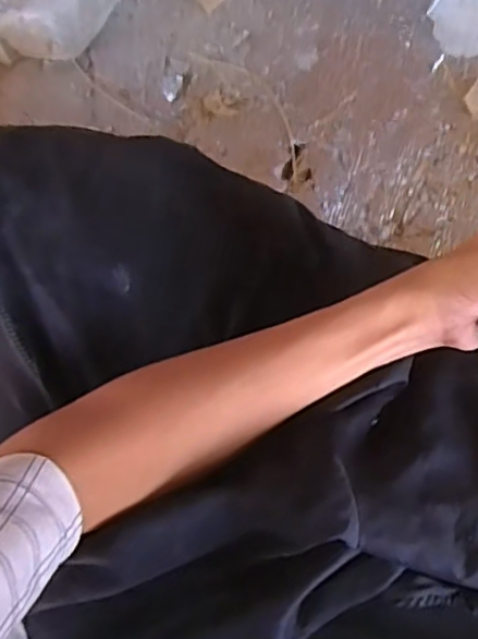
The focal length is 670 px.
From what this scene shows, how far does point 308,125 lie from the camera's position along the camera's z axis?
0.639 meters

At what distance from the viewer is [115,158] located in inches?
18.93

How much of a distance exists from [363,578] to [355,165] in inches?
14.59

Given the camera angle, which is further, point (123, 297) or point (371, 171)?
point (371, 171)

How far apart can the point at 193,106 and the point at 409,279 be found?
1.094 feet

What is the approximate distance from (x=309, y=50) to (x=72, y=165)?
30.2 centimetres

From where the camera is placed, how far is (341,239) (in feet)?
1.775

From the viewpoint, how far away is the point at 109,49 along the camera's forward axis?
26.42 inches

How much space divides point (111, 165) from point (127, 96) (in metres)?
0.213

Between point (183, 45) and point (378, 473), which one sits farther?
point (183, 45)

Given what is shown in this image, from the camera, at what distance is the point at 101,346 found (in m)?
0.467

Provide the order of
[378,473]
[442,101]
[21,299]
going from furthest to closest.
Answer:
[442,101] → [21,299] → [378,473]

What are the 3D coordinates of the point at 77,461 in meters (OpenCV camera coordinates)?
(-0.091, 0.079, 0.413)

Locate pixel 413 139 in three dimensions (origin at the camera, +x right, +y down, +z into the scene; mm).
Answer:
(172, -177, 627)

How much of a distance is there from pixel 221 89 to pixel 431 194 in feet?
0.770

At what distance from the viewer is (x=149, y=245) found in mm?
478

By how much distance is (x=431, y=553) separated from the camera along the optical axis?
39.4 centimetres

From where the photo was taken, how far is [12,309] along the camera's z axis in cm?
45.8

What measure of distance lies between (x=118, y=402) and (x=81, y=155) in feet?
0.592

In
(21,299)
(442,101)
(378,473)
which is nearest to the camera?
(378,473)

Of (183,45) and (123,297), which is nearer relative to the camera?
(123,297)

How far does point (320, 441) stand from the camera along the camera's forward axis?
42.1 cm

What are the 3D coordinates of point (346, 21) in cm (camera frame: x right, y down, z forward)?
(11.0, -30.8, 64.7)
